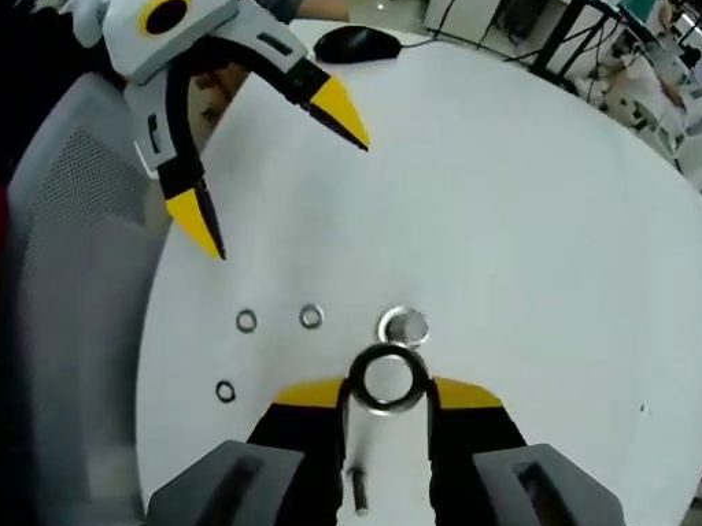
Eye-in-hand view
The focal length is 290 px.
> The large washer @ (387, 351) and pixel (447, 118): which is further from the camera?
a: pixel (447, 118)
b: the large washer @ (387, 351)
a
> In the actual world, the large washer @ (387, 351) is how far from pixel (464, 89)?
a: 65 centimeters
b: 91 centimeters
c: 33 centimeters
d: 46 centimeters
c
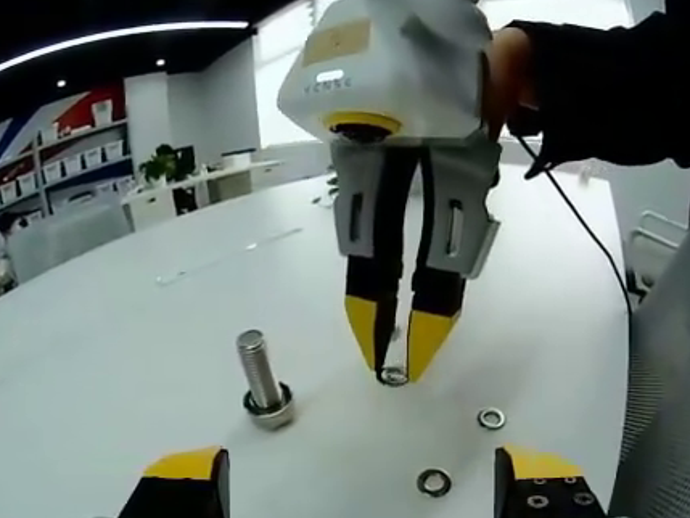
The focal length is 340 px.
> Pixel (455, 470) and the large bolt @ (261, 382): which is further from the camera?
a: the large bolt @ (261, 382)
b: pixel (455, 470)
a
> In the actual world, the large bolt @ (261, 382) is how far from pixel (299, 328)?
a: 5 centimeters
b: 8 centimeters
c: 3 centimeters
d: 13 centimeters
d
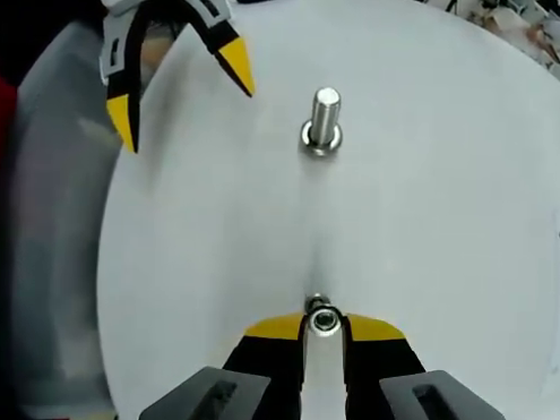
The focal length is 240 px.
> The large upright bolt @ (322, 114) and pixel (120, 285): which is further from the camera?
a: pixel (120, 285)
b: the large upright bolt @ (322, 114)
a
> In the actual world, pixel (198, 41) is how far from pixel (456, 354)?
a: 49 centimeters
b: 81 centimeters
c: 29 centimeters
a
